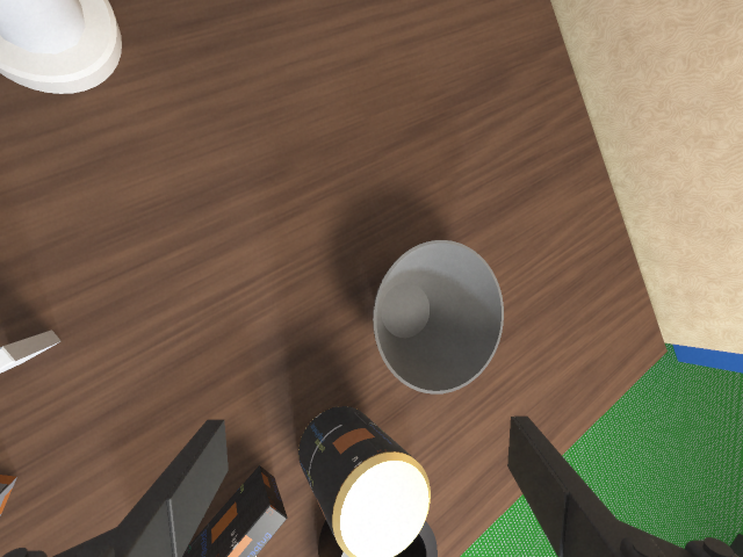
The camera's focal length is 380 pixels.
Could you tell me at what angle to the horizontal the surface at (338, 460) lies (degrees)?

90

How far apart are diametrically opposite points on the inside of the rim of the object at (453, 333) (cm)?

12

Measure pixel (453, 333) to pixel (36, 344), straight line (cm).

32

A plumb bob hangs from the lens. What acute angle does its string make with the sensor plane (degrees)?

67

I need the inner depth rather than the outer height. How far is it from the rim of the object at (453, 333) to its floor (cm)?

7

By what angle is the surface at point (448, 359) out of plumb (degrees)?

28

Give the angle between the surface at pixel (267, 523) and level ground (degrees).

0

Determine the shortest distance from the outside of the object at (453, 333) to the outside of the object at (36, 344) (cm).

22

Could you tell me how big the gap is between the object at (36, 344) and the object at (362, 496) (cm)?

20

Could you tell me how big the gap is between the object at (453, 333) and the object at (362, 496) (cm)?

4

